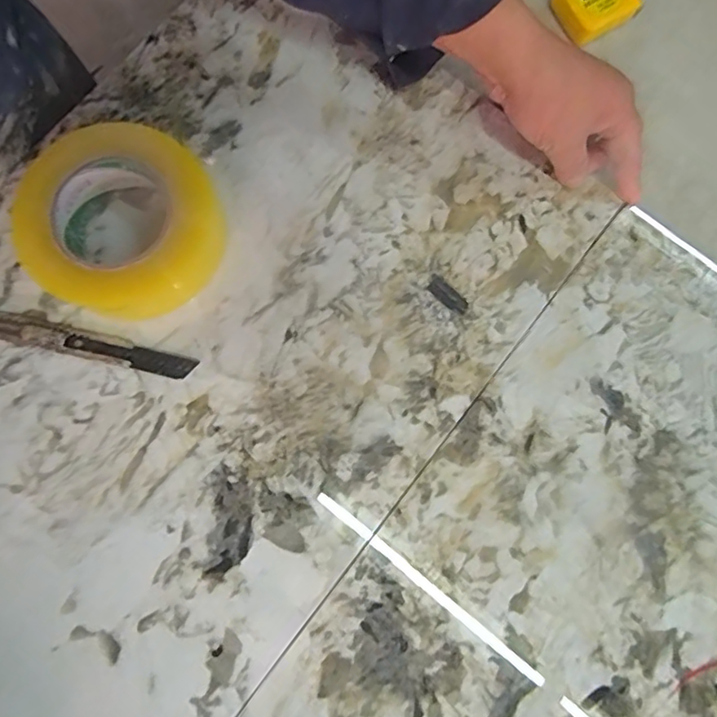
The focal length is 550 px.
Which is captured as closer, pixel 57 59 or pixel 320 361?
pixel 320 361

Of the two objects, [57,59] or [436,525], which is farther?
[57,59]

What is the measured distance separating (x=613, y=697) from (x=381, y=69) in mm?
493

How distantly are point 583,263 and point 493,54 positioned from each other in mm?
168

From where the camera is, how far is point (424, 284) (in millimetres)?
418

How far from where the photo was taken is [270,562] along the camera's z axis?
38.9 cm

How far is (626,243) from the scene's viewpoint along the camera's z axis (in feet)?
1.391

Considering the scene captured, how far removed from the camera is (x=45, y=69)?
441mm

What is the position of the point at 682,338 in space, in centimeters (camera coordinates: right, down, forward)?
(24.6, -1.5, 41.1)

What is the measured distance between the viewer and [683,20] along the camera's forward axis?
465 mm

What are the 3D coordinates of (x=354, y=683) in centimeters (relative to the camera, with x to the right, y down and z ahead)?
(-0.2, 21.5, 37.9)

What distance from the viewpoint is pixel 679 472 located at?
39.7 centimetres

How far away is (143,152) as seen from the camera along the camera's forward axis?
1.267 feet

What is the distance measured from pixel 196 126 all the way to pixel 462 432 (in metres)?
0.318

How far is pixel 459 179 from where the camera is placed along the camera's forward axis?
43.2cm

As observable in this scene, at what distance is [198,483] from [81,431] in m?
0.093

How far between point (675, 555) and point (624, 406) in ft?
0.352

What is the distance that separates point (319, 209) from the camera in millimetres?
427

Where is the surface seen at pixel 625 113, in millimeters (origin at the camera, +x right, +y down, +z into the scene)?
(188, -173, 375)

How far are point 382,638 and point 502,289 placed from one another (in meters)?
0.260
